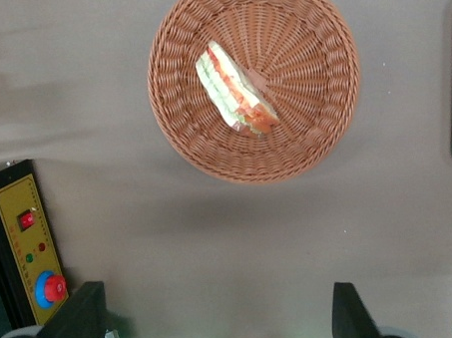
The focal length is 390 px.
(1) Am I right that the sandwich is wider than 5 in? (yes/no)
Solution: no
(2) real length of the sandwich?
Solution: 5.6 in
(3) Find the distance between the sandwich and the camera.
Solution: 19.2 in
